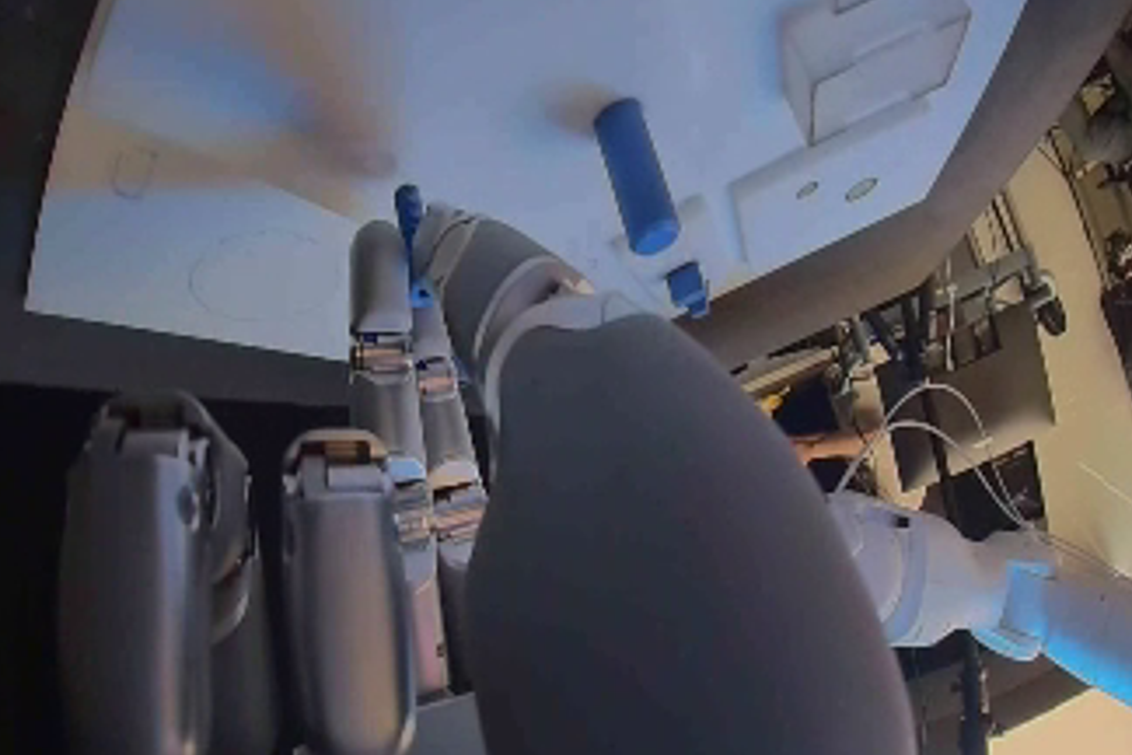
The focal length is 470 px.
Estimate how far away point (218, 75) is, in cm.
8.4
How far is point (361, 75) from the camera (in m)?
0.10
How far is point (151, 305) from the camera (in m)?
0.16
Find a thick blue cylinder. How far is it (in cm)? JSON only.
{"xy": [630, 152], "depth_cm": 12.8}
